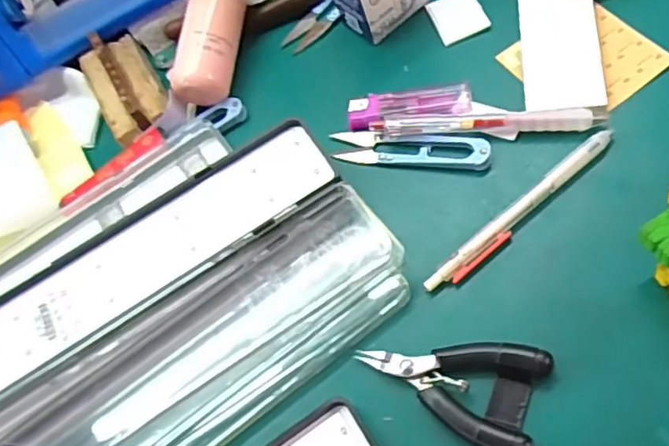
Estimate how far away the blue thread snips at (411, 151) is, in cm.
38.5
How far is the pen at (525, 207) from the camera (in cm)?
35.0
